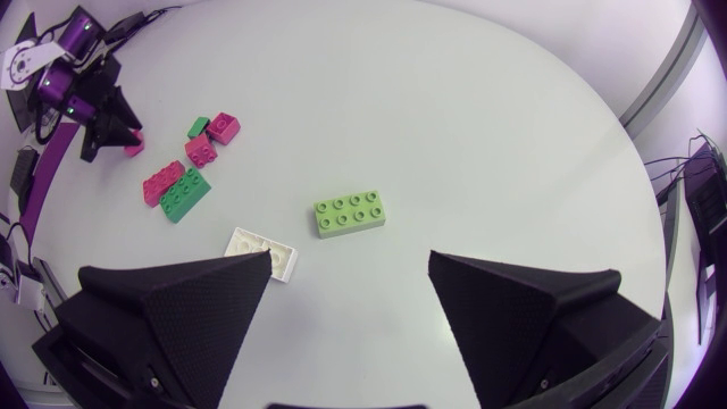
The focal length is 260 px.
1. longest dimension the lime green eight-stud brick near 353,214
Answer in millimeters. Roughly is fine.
My estimate is 61mm.
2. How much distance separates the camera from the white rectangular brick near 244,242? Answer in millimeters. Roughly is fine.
It's about 222mm away.
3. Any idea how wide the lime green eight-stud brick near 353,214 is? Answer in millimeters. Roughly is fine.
Somewhere near 33mm.
